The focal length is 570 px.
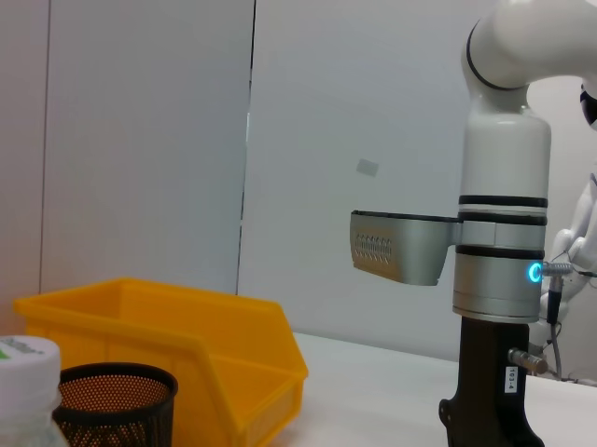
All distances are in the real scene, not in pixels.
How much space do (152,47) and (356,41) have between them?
31.5 centimetres

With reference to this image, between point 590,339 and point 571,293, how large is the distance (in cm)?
55.2

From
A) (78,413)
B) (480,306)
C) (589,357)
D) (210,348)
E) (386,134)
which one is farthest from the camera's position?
(589,357)

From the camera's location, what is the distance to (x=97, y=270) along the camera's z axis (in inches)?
24.34

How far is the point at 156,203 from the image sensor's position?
703 millimetres

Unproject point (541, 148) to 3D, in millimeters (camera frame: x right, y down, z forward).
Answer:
(173, -54, 399)

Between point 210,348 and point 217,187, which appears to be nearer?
point 210,348

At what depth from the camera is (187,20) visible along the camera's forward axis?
2.391ft

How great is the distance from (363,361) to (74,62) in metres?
0.505

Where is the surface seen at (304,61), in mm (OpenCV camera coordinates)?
(19, -250, 867)

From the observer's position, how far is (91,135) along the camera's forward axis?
59.2 centimetres

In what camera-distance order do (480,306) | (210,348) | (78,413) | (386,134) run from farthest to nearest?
(386,134), (210,348), (480,306), (78,413)

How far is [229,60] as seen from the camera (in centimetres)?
83.7

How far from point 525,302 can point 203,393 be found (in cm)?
23.7

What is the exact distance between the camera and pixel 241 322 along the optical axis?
21.57 inches

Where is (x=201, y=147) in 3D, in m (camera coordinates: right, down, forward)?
(-0.126, -0.109, 0.787)

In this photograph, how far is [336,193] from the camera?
0.862m

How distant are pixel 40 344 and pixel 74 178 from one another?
0.408 m

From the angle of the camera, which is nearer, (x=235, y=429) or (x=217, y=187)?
(x=235, y=429)

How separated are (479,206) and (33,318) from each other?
0.367 metres

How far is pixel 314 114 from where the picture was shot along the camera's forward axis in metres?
0.867

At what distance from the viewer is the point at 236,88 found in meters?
0.864

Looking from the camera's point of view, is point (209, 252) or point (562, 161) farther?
point (562, 161)
